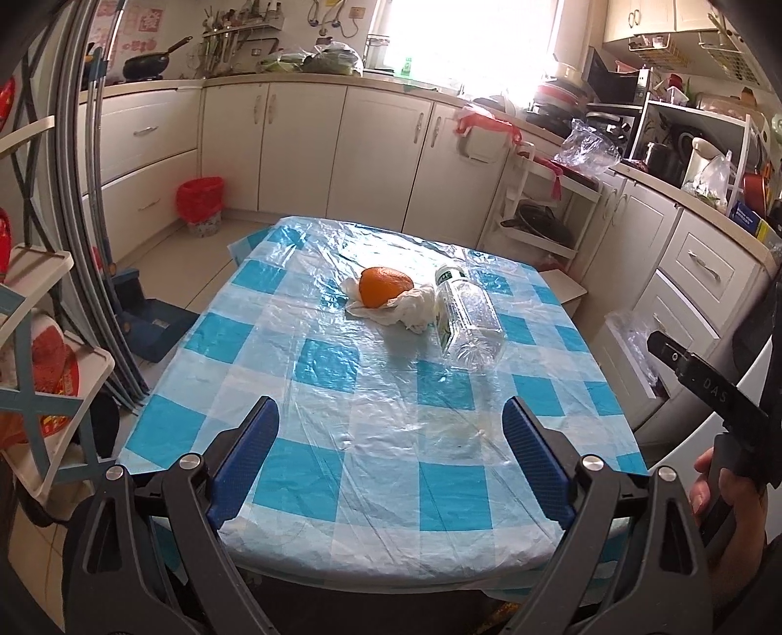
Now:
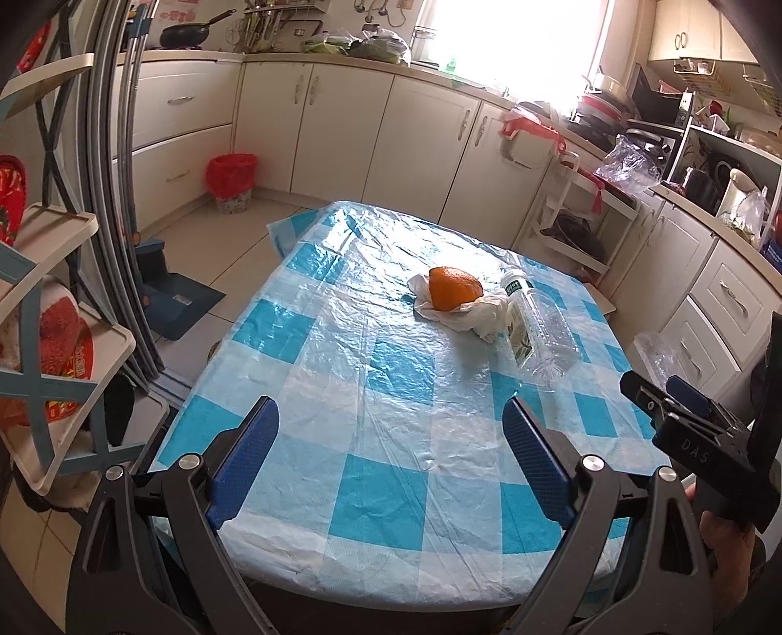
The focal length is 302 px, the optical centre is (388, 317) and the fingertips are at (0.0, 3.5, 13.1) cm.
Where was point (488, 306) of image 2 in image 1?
[408, 298]
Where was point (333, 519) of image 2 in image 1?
[256, 491]
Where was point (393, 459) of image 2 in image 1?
[312, 440]
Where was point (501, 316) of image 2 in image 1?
[424, 307]
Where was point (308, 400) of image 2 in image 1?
[242, 393]
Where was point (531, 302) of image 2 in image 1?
[453, 290]
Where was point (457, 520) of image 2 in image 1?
[371, 496]
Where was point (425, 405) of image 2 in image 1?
[347, 393]
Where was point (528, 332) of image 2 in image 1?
[449, 319]
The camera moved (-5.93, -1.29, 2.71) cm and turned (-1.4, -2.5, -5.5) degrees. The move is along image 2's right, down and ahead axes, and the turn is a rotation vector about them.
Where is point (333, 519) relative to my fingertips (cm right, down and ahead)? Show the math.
Match in image 1: (256, 491)
Lens distortion: too large to triangulate
Estimated depth ≈ 14.2 cm
Right of the camera ≈ -3.2 cm
Down from the camera ≈ 11.6 cm
From the fingertips = (right, down, depth) - fingertips = (-3.2, 11.6, 14.2) - (0.0, 3.5, 13.1) = (-3.2, 8.1, 1.1) cm
If I closed now, would that point be between the fingertips? no
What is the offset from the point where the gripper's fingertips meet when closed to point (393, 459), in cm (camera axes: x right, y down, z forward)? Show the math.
Match in image 1: (312, 440)
Lens distortion: too large to triangulate
Estimated depth ≈ 18.4 cm
Right of the camera ≈ 0.3 cm
Down from the camera ≈ 9.4 cm
From the fingertips = (right, down, depth) - fingertips = (0.3, 9.4, 18.4) - (0.0, 3.5, 13.1) = (0.3, 5.9, 5.3) cm
If I closed now, would that point be between the fingertips? no
